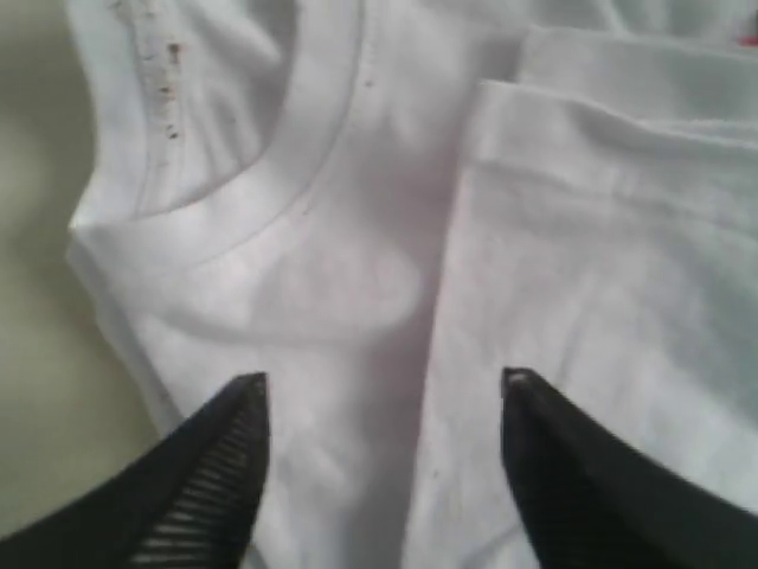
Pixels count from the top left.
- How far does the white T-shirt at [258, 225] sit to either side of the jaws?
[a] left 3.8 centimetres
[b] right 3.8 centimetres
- a
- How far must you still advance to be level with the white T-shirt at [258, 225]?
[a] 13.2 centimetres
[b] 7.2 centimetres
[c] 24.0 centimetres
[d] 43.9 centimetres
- b
